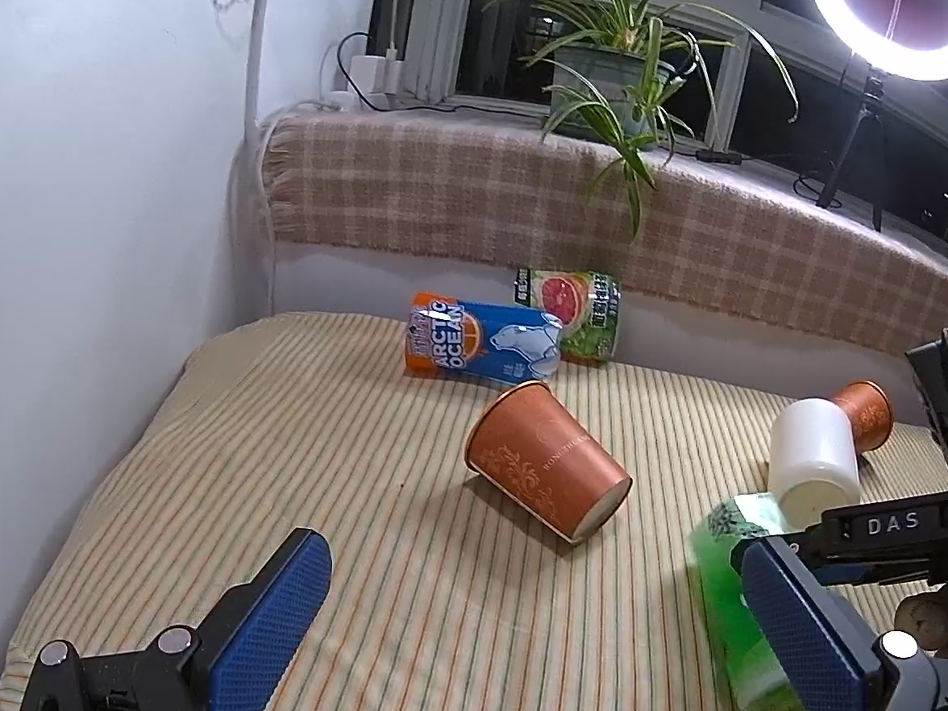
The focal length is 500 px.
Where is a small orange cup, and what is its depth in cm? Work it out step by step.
Position in the image: (528, 444)
Edges: (513, 498), (582, 428)
Size in pixels = √((582 - 513)² + (498 - 428)²) = 98 px
Real size ≈ 5.6 cm
Distance from the camera = focal length × real size / size in pixels = 500 × 5.6 / 98 = 28.6 cm
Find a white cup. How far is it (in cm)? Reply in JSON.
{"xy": [810, 459], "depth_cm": 29.6}
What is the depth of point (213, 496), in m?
0.258
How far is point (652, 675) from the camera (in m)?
0.222
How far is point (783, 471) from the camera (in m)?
0.307
